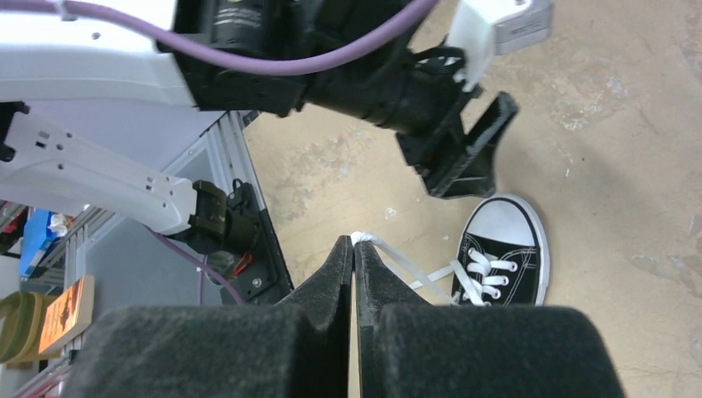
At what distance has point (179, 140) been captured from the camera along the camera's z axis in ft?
2.45

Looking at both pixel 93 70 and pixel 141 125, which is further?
pixel 141 125

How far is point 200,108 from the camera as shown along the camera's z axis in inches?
9.73

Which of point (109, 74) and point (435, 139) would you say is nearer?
point (109, 74)

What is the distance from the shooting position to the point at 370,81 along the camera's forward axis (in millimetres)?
256

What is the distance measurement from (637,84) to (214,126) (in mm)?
706

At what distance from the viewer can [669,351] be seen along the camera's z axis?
12.11 inches

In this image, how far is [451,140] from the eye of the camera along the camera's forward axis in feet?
0.97

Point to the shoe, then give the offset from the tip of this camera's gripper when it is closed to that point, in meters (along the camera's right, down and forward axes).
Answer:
(503, 259), offset (0.152, 0.040, 0.219)

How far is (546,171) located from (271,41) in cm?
32.8

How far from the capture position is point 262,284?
0.54 metres

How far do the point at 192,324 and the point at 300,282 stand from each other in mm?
504

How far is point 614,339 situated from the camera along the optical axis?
0.33m

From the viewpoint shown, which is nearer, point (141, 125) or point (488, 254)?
point (488, 254)

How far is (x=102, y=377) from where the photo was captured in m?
0.03

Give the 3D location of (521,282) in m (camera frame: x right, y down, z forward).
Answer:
(0.161, 0.076, 0.353)

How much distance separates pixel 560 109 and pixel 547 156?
0.06 metres

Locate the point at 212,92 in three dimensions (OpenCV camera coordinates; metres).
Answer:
(-0.095, -0.074, 0.234)
